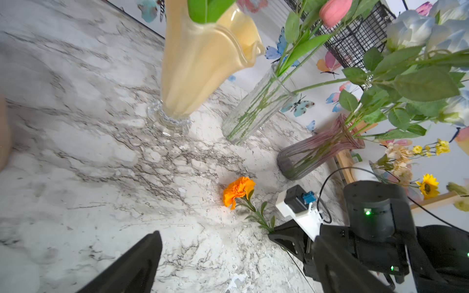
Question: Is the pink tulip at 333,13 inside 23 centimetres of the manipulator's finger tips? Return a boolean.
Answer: False

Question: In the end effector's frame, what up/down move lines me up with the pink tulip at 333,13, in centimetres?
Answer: 15.2 up

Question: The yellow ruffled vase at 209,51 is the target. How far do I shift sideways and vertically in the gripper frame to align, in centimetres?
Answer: 3.2 left, 9.7 up

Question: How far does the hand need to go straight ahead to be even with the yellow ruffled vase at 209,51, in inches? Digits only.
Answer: 6.0

